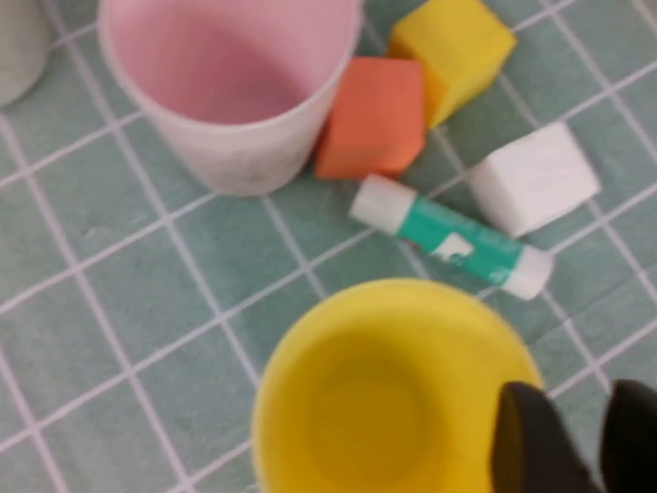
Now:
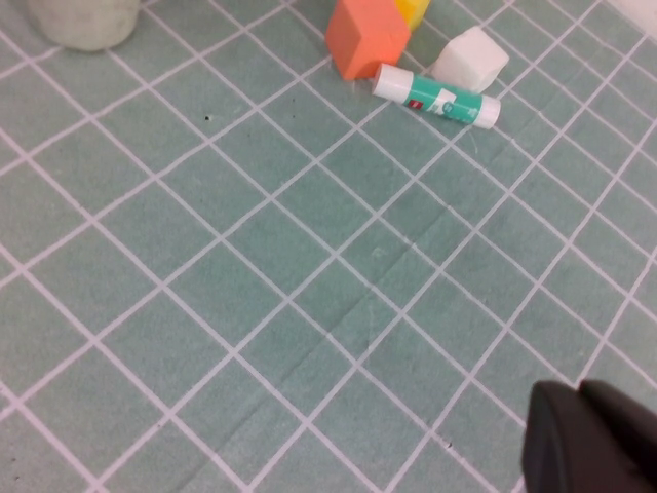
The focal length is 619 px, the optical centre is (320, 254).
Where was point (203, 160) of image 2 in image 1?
[57, 299]
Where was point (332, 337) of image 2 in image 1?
out of view
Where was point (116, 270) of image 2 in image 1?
out of view
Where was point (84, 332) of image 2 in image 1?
out of view
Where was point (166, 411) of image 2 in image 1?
out of view
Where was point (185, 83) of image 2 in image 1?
[75, 172]
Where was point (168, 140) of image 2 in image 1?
[21, 260]
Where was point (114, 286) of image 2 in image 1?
out of view
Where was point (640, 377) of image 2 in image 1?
out of view
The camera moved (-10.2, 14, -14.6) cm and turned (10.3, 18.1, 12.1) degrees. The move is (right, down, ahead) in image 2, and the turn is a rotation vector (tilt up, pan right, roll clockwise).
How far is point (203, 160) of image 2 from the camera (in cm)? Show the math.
Same point in image 1: (57, 299)
Lens distortion: small
Corrected for the turn = (57, 299) rotated by (-10.3, -18.1, -12.1) degrees = (-204, 532)
Shift in x = -204 − 203 = -407 px
Pixels from centre = -204 − 320 = -524 px
Depth = (focal length × move right − pixels from centre × move ahead) / shift = (619 × (-10.2) − (-524) × (-14.6)) / (-407) = (-6313.8 − 7650.4) / (-407) = -13964.2 / (-407) = 34.3 cm
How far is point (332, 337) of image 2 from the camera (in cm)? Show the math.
Same point in image 1: out of view, so can't triangulate
Depth ≈ 31.7 cm
